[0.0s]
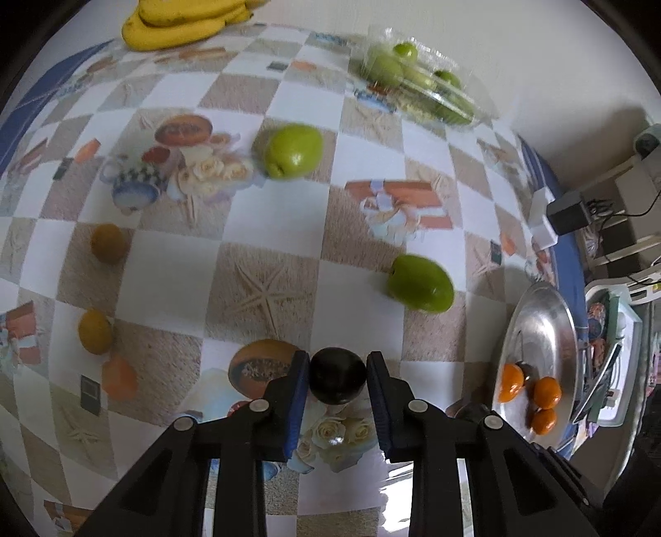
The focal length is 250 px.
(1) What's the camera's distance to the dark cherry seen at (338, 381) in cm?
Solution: 11.4 cm.
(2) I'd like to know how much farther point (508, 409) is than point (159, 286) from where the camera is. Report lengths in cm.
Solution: 7.1 cm.
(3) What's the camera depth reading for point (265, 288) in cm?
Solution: 15.3 cm.
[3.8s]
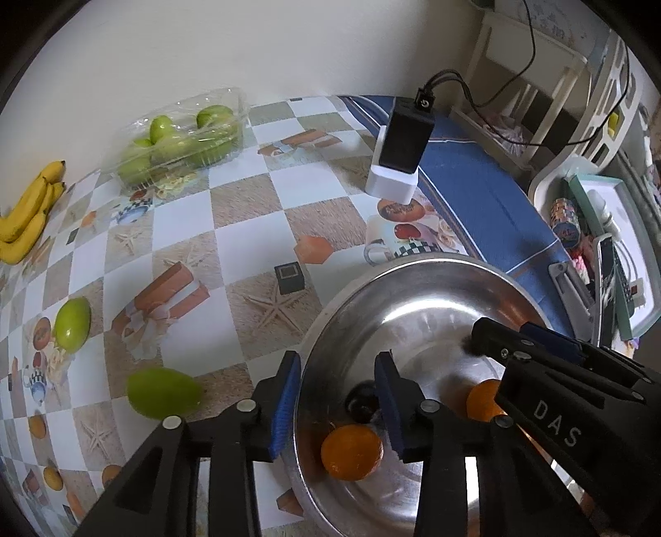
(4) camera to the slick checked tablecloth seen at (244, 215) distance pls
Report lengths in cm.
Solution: 21.8 cm.
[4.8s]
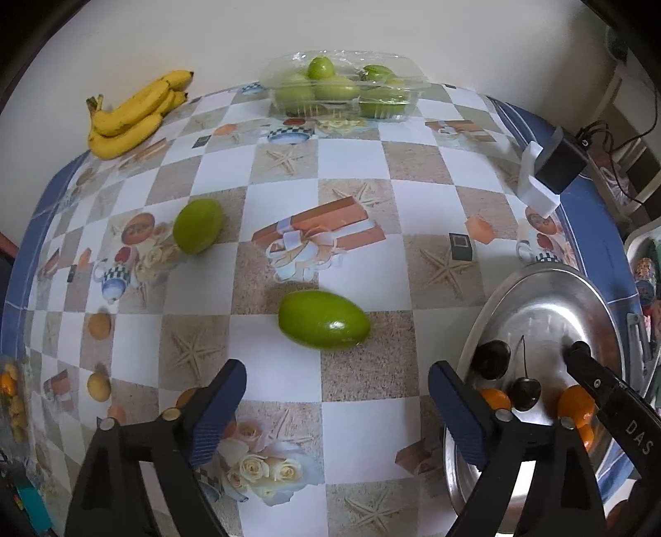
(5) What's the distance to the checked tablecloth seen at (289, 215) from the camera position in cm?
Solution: 20.3 cm.
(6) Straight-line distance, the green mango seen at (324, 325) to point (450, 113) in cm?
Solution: 33.7 cm.
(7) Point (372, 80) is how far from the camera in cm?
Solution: 25.1 cm.
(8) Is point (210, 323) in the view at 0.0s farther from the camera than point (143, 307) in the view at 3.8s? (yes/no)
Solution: No.
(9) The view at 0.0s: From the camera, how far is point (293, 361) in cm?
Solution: 11.1 cm.
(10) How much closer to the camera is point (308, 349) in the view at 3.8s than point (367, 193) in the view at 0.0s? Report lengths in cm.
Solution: 4.8 cm.
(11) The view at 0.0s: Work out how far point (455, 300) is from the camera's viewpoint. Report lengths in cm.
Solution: 19.9 cm.
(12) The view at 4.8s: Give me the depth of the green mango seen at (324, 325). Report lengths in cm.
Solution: 14.3 cm.
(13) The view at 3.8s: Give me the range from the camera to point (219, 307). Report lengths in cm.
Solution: 17.9 cm.
